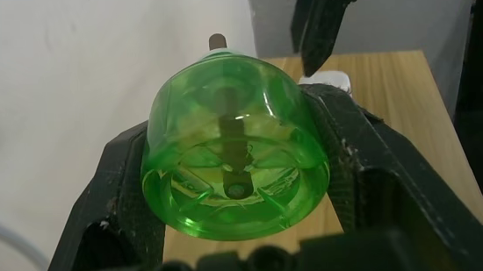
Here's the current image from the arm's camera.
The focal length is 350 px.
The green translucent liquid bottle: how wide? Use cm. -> 4.2 cm
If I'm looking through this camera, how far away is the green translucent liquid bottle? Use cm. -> 8.2 cm
